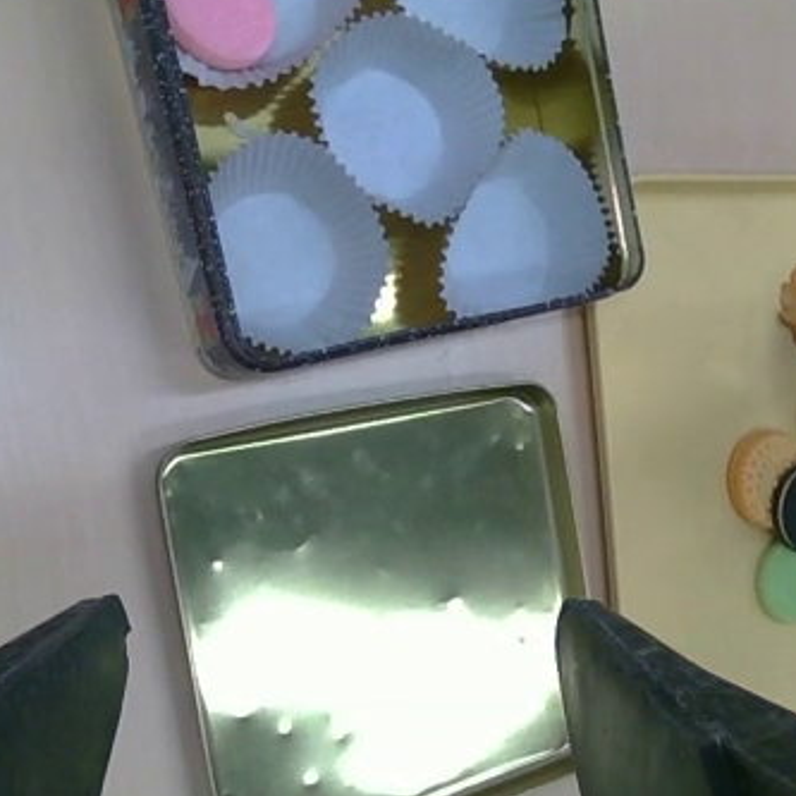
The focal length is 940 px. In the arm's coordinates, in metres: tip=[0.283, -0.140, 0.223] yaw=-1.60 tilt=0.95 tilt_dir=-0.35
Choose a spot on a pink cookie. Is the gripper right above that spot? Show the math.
Pink cookie: at (218, 3)
Where the gripper would land: (131, 554)
Offset right in the picture ~ 0.027 m
Offset up in the picture ~ 0.195 m
Picture right, in the arm's axes = (cos(yaw), sin(yaw)) = (cos(-1.60), sin(-1.60)) = (-0.029, -1.000)
Picture up, in the arm's axes = (-sin(yaw), cos(yaw)) = (1.000, -0.029)
Move = offset right * picture right + offset up * picture up = 0.027 * (-0.029, -1.000) + 0.195 * (1.000, -0.029) = (0.194, -0.033) m
Goal = tip + move = (0.283, -0.140) + (0.194, -0.033) = (0.477, -0.173) m
Distance to move = sqrt(0.194**2 + (-0.033)**2) = 0.197 m
Lined up (within 0.02 m)? 0.197 >= 0.02, so no
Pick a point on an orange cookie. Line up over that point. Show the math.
Orange cookie: at (766, 452)
Where the gripper would land: (131, 554)
Offset right in the picture ~ 0.299 m
Offset up in the picture ~ 0.042 m
Picture right, in the arm's axes = (cos(yaw), sin(yaw)) = (cos(-1.60), sin(-1.60)) = (-0.029, -1.000)
Picture up, in the arm's axes = (-sin(yaw), cos(yaw)) = (1.000, -0.029)
Move = offset right * picture right + offset up * picture up = 0.299 * (-0.029, -1.000) + 0.042 * (1.000, -0.029) = (0.033, -0.300) m
Goal = tip + move = (0.283, -0.140) + (0.033, -0.300) = (0.316, -0.440) m
Distance to move = sqrt(0.033**2 + (-0.300)**2) = 0.302 m
Lined up to begin with (within 0.02 m)? 0.302 >= 0.02, so no
